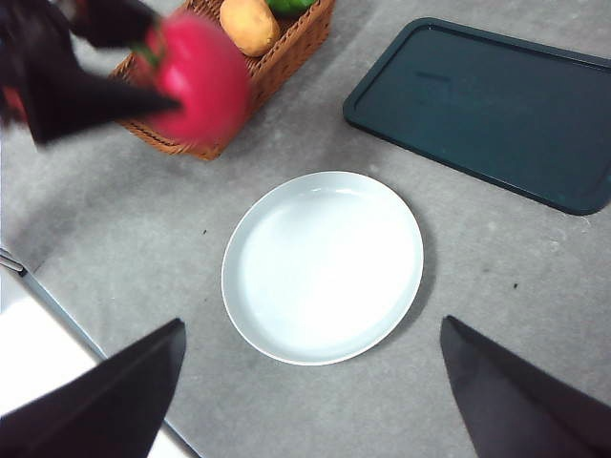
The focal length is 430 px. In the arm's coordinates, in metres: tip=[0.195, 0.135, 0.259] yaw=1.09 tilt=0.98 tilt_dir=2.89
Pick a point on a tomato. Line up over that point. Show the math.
Tomato: at (197, 77)
Spot straight below the gripper: (415, 437)
Offset right in the picture ≈ -0.081 m
Offset up in the picture ≈ 0.169 m
Picture right, in the arm's axes = (cos(yaw), sin(yaw)) = (cos(1.09), sin(1.09)) = (0.462, 0.887)
Picture up, in the arm's axes = (-sin(yaw), cos(yaw)) = (-0.887, 0.462)
Move = offset right · picture right + offset up · picture up = -0.081 · (0.462, 0.887) + 0.169 · (-0.887, 0.462) = (-0.187, 0.006) m
New position = tip + move = (0.195, 0.135) + (-0.187, 0.006) = (0.008, 0.141) m
Length of the move = √((-0.187)² + 0.006²) = 0.187 m
Lined up before the move (within 0.02 m)? 0.187 ≥ 0.02, so no
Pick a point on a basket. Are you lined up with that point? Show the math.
Basket: at (278, 48)
Spot straight below the gripper: (415, 437)
Offset right in the picture ≈ -0.092 m
Offset up in the picture ≈ 0.373 m
Picture right, in the arm's axes = (cos(yaw), sin(yaw)) = (cos(1.09), sin(1.09)) = (0.462, 0.887)
Picture up, in the arm's axes = (-sin(yaw), cos(yaw)) = (-0.887, 0.462)
Move = offset right · picture right + offset up · picture up = -0.092 · (0.462, 0.887) + 0.373 · (-0.887, 0.462) = (-0.373, 0.091) m
New position = tip + move = (0.195, 0.135) + (-0.373, 0.091) = (-0.178, 0.226) m
Length of the move = √((-0.373)² + 0.091²) = 0.384 m
Lined up (within 0.02 m)? 0.384 ≥ 0.02, so no
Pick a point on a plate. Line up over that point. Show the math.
Plate: at (323, 267)
Spot straight below the gripper: (415, 437)
Offset right in the picture ≈ -0.065 m
Offset up in the picture ≈ 0.140 m
Picture right, in the arm's axes = (cos(yaw), sin(yaw)) = (cos(1.09), sin(1.09)) = (0.462, 0.887)
Picture up, in the arm's axes = (-sin(yaw), cos(yaw)) = (-0.887, 0.462)
Move = offset right · picture right + offset up · picture up = -0.065 · (0.462, 0.887) + 0.140 · (-0.887, 0.462) = (-0.154, 0.007) m
New position = tip + move = (0.195, 0.135) + (-0.154, 0.007) = (0.041, 0.142) m
Length of the move = √((-0.154)² + 0.007²) = 0.154 m
Lined up before the move (within 0.02 m)? 0.154 ≥ 0.02, so no
